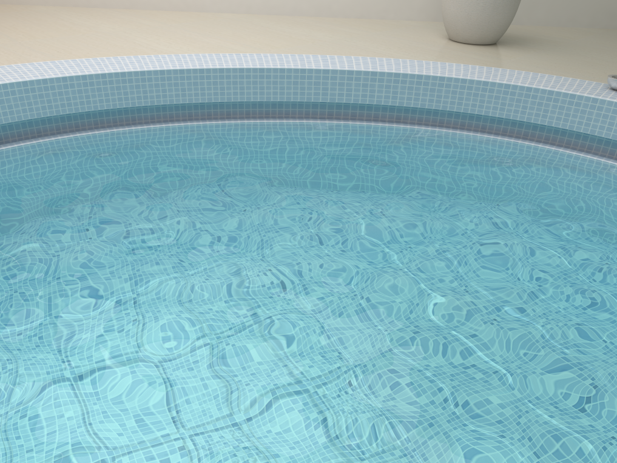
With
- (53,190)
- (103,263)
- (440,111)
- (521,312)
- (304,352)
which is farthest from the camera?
(440,111)

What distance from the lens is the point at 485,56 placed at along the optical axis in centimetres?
405

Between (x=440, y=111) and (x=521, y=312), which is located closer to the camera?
(x=521, y=312)

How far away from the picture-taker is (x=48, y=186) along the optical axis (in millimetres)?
2458

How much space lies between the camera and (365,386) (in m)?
1.49

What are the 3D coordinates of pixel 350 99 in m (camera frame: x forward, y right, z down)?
(3.29, 0.26, -0.81)

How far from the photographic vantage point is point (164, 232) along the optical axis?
2.15 metres

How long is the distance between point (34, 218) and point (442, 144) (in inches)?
84.9

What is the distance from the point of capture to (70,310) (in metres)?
1.72

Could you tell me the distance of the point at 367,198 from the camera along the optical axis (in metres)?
2.49

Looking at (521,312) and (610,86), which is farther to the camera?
(610,86)

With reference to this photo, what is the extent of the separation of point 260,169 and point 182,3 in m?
3.29

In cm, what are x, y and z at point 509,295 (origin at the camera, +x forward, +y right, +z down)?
(187, 70, 22)

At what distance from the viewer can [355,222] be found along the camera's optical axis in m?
2.28

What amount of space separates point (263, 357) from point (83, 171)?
1.57 m

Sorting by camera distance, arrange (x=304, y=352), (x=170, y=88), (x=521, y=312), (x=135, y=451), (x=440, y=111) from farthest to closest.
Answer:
(x=440, y=111) → (x=170, y=88) → (x=521, y=312) → (x=304, y=352) → (x=135, y=451)

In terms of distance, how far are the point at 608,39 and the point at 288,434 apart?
5.01 metres

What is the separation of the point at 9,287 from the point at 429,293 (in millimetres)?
1425

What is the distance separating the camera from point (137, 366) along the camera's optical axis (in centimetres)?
152

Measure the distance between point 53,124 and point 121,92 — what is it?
1.36ft

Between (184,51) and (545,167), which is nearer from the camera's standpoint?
(545,167)

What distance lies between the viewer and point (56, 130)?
9.93 feet

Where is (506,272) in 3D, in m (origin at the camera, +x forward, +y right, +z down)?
(2.00, 0.74, 0.15)
